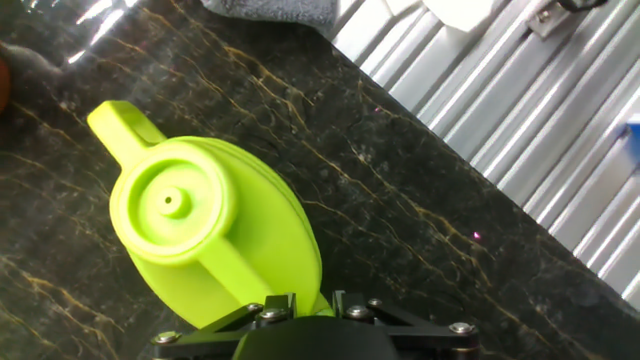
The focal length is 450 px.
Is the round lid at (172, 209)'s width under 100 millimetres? Yes
